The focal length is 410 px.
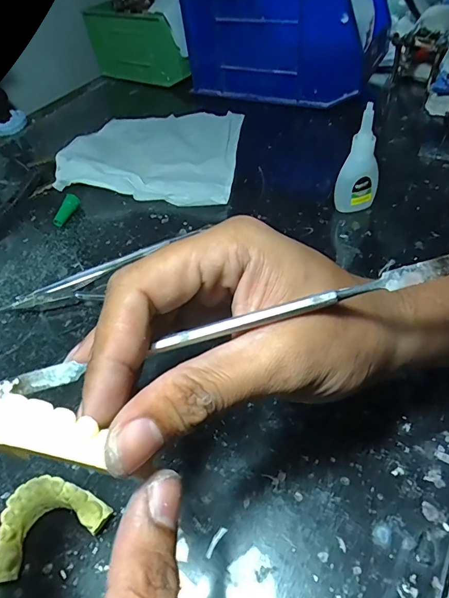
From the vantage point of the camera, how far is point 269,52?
1.502 ft

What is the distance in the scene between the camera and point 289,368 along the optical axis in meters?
0.135

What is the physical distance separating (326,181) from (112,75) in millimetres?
409

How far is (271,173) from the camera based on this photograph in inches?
15.79

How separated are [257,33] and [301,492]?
0.464 meters

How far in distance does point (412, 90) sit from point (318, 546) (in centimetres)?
52.0

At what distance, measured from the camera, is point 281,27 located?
43.4cm

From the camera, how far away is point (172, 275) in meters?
0.135

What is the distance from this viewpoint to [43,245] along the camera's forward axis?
362mm

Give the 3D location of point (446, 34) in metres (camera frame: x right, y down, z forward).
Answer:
(0.245, -0.292, 0.447)

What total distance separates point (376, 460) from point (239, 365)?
0.126 meters

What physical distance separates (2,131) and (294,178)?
1.236 ft

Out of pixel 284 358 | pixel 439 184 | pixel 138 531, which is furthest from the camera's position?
pixel 439 184

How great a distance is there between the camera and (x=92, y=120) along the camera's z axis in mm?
541

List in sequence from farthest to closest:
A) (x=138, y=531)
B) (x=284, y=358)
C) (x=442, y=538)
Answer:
(x=442, y=538), (x=284, y=358), (x=138, y=531)

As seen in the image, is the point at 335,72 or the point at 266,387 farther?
the point at 335,72

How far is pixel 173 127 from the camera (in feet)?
1.529

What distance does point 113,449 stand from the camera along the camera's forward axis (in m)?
0.112

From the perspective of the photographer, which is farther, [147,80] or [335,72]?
[147,80]

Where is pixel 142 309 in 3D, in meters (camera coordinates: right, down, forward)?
(-0.026, 0.003, 0.130)

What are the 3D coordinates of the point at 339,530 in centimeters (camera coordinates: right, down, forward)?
(5.5, 11.1, 19.4)

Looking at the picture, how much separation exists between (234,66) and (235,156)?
15.0cm

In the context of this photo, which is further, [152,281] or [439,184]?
[439,184]
